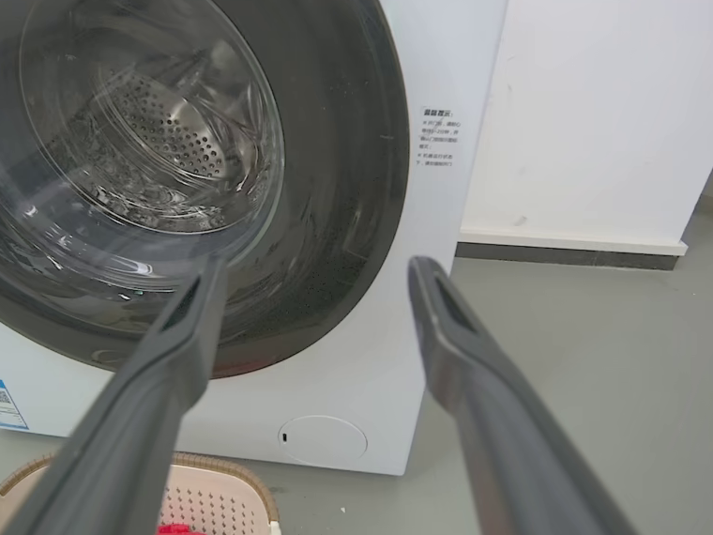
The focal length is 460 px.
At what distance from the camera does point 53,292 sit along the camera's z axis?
17.93 inches

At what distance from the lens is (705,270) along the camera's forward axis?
114.8 cm

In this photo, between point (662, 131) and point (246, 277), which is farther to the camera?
point (662, 131)

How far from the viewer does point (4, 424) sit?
0.641m

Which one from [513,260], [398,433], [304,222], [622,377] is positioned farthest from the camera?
[513,260]

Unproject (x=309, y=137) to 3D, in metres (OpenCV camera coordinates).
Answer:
(-0.037, -0.099, 0.347)

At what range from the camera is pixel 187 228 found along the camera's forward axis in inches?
18.94

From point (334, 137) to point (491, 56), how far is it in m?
0.127

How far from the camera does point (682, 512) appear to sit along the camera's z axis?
2.169 ft

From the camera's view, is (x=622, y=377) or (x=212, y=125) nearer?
(x=212, y=125)

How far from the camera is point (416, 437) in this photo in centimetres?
73.0

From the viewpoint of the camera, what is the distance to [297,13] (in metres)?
0.292

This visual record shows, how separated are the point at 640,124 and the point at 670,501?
687 millimetres

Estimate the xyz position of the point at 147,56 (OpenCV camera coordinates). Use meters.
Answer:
(-0.185, -0.187, 0.385)

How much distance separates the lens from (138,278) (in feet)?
1.522

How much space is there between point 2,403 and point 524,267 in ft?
3.444

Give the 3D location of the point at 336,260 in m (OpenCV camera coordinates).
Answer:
(-0.018, -0.007, 0.395)

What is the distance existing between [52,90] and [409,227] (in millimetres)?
362

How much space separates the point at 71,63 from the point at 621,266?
1.180 metres

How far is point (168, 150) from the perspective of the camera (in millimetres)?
444

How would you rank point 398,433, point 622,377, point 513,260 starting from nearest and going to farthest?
point 398,433 < point 622,377 < point 513,260

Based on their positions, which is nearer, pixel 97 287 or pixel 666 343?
pixel 97 287

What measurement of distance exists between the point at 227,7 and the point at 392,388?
1.390 feet
